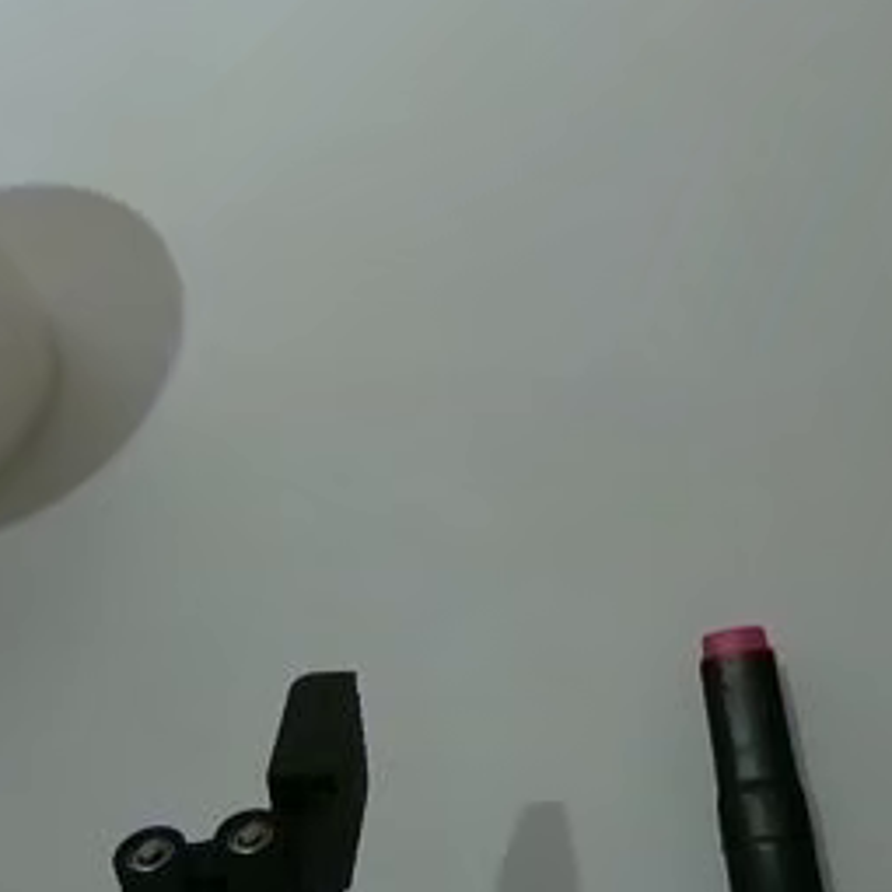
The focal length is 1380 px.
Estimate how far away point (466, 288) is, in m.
0.323
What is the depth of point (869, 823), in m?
0.253
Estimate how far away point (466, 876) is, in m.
0.254
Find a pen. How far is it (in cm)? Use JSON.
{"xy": [760, 802], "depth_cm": 23.6}
